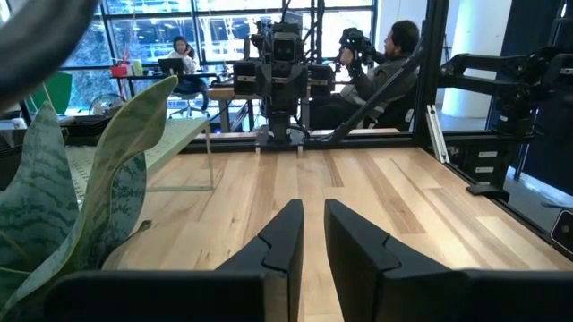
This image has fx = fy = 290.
Estimate how far from the lens the spot at pixel (98, 41) is. Use cm. Return JSON.
Answer: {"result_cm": 413.6}
depth from camera for the spot at pixel (420, 148)
Use cm. Return JSON.
Answer: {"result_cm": 73.1}
Please determine how far apart the spot at pixel (420, 148) and the spot at pixel (181, 189) are. Use cm. Return JSON.
Answer: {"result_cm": 57.3}
Determine the distance from the spot at pixel (186, 135) to the spot at pixel (98, 41). Use cm. Return JSON.
Answer: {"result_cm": 485.2}
Checking: how far is the spot at pixel (246, 15) from my camera right now? Use cm. Return JSON.
Answer: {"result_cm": 385.6}
